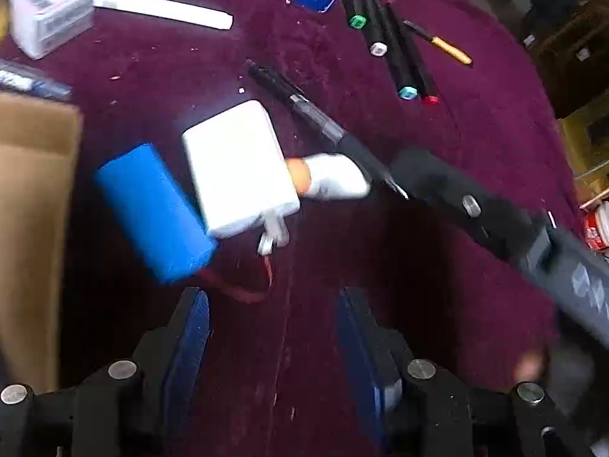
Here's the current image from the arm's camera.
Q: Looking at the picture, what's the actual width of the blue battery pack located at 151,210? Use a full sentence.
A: The true width of the blue battery pack located at 151,210 is 4cm.
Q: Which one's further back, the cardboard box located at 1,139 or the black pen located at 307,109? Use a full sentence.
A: Comparing the black pen located at 307,109 and the cardboard box located at 1,139, the more distant object is the black pen.
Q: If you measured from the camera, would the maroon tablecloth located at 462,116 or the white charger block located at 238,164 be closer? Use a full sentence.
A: The maroon tablecloth located at 462,116 and the white charger block located at 238,164 differ in depth, and the closer of them is the white charger block.
